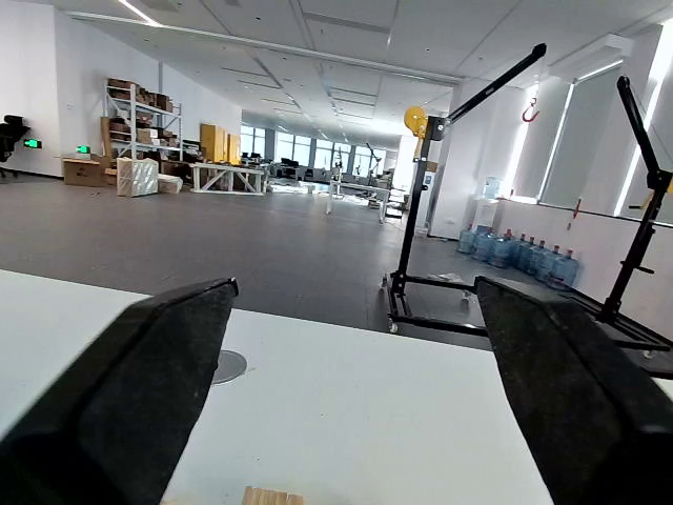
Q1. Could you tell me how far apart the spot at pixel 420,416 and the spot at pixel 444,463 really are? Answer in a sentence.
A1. Measured in 3D, the distance from the spot at pixel 420,416 to the spot at pixel 444,463 is 0.051 m.

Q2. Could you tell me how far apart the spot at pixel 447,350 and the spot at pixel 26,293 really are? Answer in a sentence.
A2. Measured in 3D, the distance from the spot at pixel 447,350 to the spot at pixel 26,293 is 0.557 m.

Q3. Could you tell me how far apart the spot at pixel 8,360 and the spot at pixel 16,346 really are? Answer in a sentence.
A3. Measured in 3D, the distance from the spot at pixel 8,360 to the spot at pixel 16,346 is 0.025 m.

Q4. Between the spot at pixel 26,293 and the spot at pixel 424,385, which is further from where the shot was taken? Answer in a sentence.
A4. Out of the spot at pixel 424,385 and the spot at pixel 26,293, the one further from the camera is the spot at pixel 26,293.

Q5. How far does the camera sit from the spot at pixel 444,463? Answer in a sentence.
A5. The depth at the spot at pixel 444,463 is 0.257 m.

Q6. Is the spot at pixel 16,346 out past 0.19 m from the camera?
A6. yes

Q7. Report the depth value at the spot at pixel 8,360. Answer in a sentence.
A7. From where the picture was taken, the spot at pixel 8,360 is about 0.291 m away.

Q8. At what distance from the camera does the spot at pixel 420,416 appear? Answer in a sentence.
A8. The depth at the spot at pixel 420,416 is 0.305 m.

